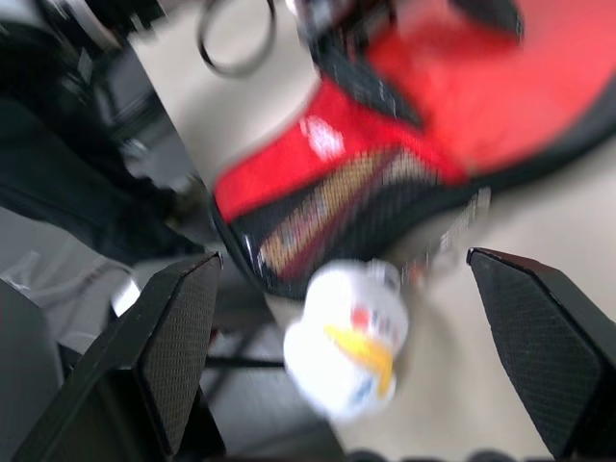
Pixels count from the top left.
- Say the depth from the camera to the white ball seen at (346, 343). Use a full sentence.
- The range from the camera to the white ball seen at (346, 343) is 16.9 centimeters.
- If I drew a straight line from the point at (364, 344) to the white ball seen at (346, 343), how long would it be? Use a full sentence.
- The actual distance between the point at (364, 344) and the white ball seen at (346, 343) is close to 0.8 centimeters.
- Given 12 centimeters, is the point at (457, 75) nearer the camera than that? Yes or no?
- no
